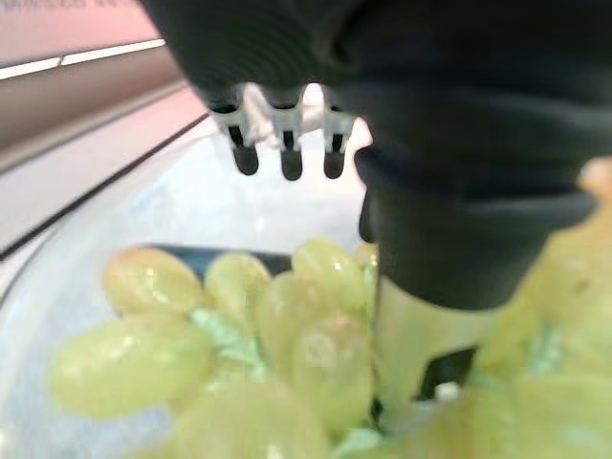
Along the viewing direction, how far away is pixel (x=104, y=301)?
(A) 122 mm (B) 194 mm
B

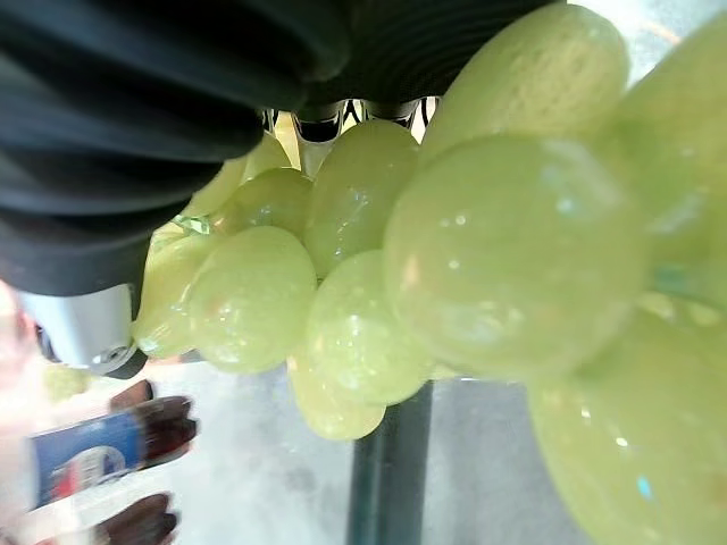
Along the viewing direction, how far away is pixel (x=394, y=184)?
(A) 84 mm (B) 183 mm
A

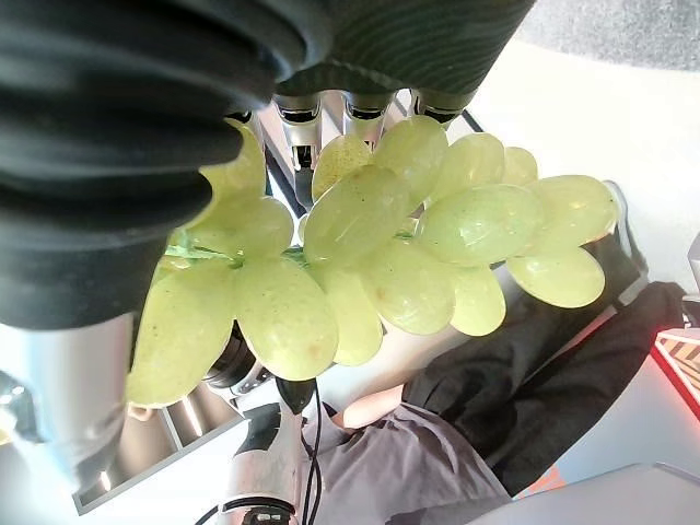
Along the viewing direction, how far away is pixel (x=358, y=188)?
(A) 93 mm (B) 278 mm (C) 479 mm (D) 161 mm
A

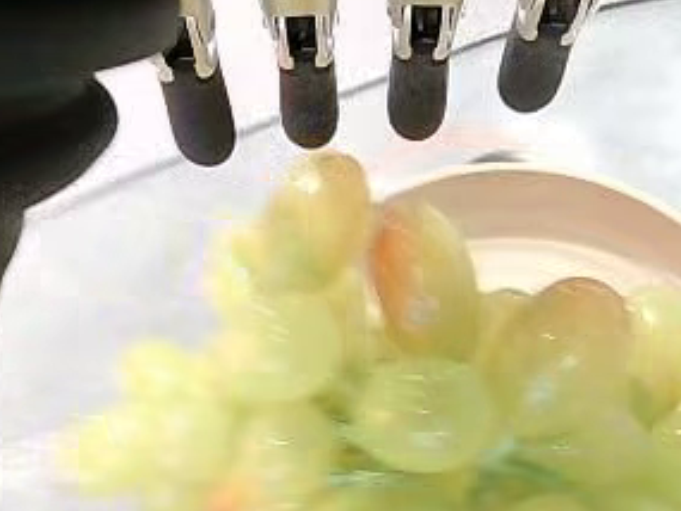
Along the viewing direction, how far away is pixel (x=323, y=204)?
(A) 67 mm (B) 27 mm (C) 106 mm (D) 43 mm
C

